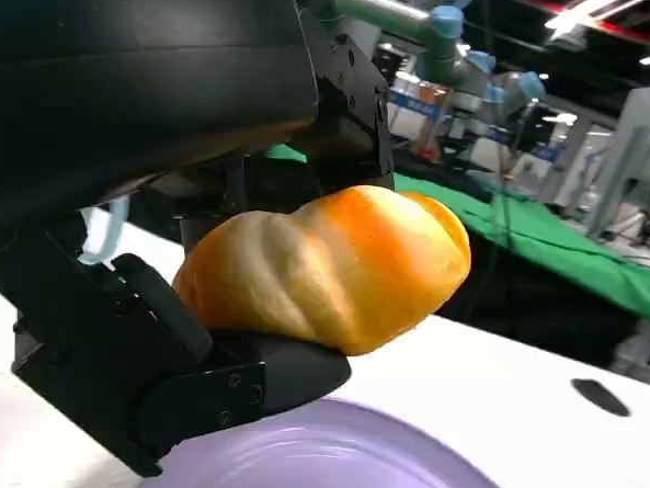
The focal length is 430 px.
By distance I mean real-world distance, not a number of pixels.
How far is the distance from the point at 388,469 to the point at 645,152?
135.3cm

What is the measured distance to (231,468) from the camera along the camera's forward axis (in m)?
0.203

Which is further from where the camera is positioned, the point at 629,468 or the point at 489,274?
the point at 489,274

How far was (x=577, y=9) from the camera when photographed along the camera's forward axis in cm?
474.8

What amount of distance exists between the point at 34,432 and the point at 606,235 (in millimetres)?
1434

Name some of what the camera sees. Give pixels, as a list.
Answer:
- bread [332,265]

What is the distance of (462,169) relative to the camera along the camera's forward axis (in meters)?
1.268

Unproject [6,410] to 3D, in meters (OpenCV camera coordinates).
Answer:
(-0.153, 0.081, 0.206)

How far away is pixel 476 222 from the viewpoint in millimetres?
733

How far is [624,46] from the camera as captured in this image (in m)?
5.027

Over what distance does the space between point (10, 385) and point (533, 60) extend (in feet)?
20.775

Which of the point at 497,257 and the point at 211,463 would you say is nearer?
the point at 211,463

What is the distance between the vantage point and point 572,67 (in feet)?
17.579

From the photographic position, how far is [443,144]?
3.764 feet

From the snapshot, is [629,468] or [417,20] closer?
[629,468]

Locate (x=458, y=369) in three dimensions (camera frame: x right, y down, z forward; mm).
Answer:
(125, 118, 405)

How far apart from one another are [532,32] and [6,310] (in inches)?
240.18

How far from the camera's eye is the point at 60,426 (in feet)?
0.683
